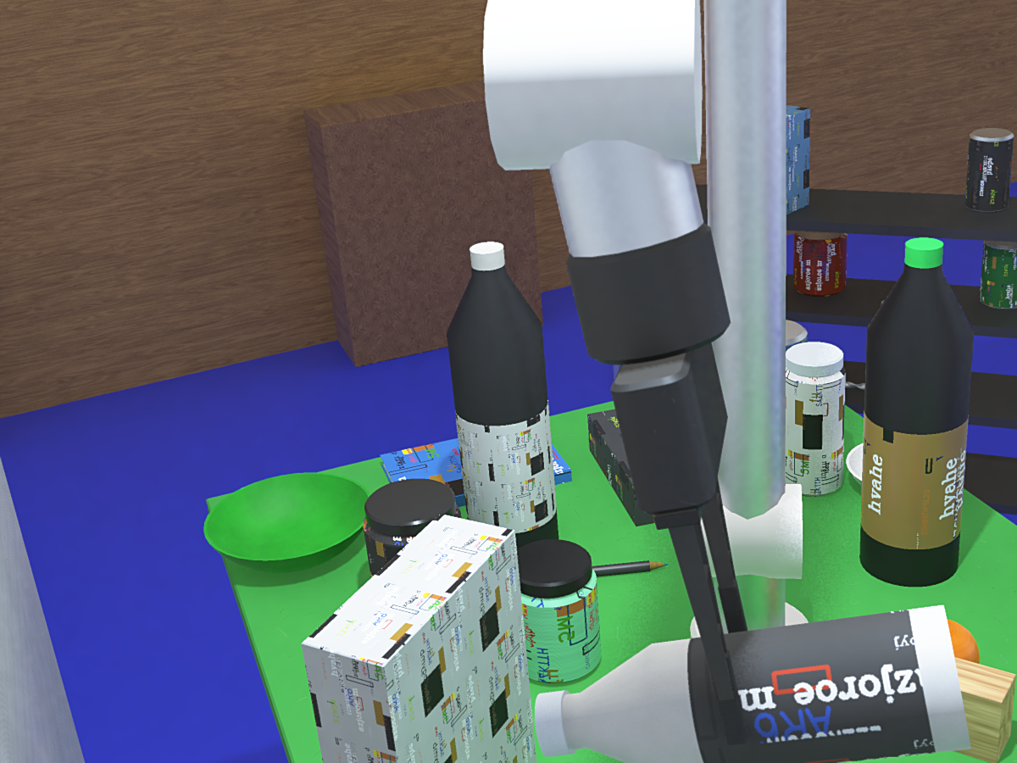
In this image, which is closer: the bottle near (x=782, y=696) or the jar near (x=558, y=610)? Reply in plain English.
The bottle is closer.
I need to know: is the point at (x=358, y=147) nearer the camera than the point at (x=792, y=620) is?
no
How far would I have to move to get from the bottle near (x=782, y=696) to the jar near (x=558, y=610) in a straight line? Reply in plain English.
My estimate is 51.3 cm.
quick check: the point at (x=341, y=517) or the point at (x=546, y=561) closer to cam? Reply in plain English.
The point at (x=546, y=561) is in front.
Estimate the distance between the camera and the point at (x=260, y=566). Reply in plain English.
The camera is 128.3 cm from the point at (x=260, y=566).
